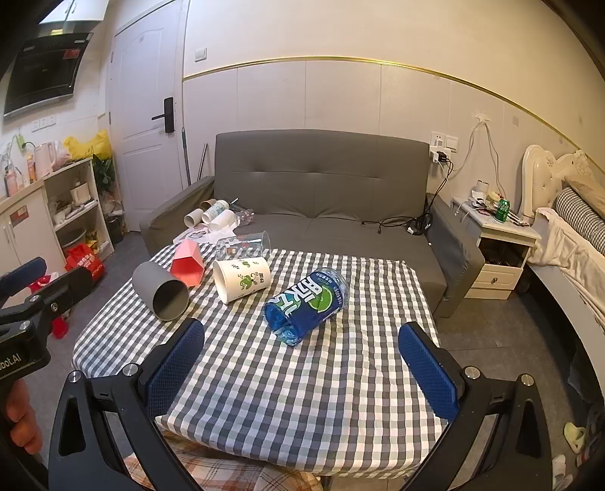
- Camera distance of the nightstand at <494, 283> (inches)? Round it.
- 39 inches.
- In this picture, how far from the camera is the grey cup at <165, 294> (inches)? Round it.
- 14 inches.
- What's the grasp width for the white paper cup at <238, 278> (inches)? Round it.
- 2 inches.
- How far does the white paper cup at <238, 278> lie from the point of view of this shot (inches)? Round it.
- 14 inches.
